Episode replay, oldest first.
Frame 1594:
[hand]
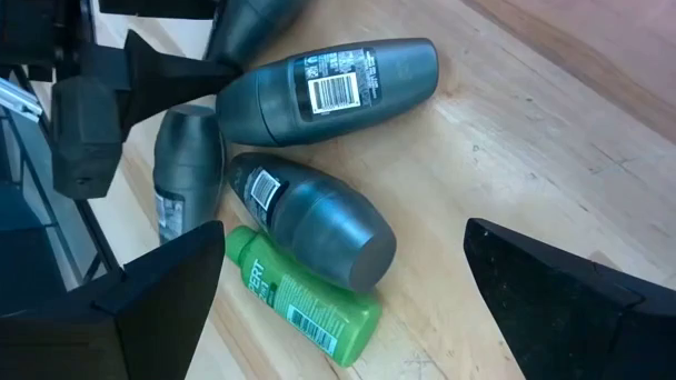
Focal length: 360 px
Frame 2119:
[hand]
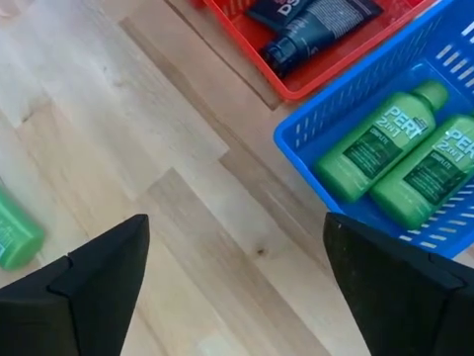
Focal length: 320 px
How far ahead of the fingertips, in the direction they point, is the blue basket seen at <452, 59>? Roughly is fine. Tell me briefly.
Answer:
14 centimetres forward.
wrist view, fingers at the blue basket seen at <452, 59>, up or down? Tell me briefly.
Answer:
Camera frame says up.
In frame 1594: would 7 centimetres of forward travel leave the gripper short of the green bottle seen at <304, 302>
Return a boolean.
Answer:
False
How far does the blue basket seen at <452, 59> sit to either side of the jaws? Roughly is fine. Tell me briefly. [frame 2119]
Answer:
Close to 16 centimetres right.
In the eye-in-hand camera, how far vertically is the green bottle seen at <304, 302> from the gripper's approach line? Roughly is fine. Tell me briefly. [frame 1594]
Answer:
Just 7 centimetres down.
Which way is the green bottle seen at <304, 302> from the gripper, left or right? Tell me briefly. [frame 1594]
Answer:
Confirmed: left.
